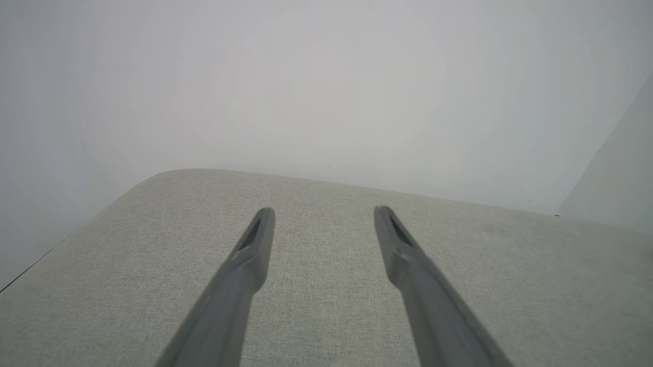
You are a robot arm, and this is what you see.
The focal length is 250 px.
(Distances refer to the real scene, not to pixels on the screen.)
The estimated distance from pixel (473, 67) to pixel (526, 97) is 16.0 cm.
As the crow flies, pixel (103, 18) to pixel (561, 339) is 85.1 cm.
Along the camera's viewing axis, pixel (561, 339) is 22.9 cm out.
Weighing pixel (526, 97) against pixel (342, 335) for camera distance, the nearer is pixel (342, 335).
